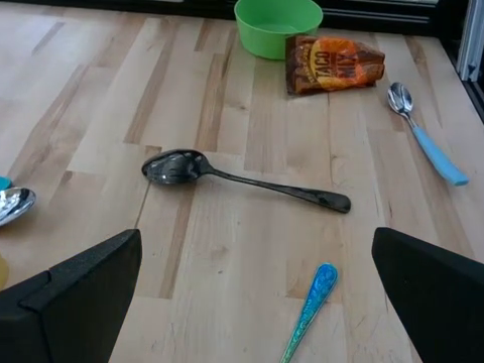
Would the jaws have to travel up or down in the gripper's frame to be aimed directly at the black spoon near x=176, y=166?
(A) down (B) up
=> A
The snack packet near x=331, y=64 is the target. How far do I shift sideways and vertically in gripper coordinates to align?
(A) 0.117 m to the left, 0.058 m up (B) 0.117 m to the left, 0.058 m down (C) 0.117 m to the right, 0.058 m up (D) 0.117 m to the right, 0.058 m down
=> C
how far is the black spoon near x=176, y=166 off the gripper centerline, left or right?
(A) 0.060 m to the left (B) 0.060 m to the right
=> A
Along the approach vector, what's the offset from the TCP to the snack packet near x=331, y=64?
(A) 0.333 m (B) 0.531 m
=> A
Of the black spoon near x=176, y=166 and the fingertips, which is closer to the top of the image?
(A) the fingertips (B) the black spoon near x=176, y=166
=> B
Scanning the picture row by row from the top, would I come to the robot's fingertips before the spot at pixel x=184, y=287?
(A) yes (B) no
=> A
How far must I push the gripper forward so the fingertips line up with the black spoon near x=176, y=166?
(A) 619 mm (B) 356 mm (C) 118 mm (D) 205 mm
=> D
